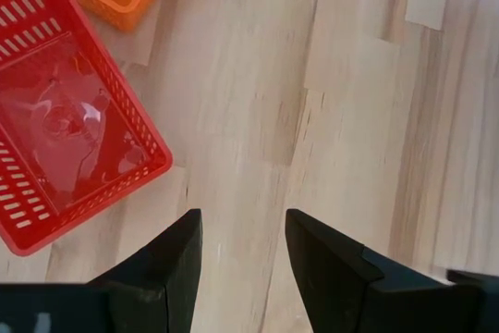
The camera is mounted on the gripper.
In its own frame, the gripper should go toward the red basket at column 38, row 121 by 15.1cm left and 0.9cm up.
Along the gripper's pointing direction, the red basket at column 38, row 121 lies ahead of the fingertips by 13.1cm.
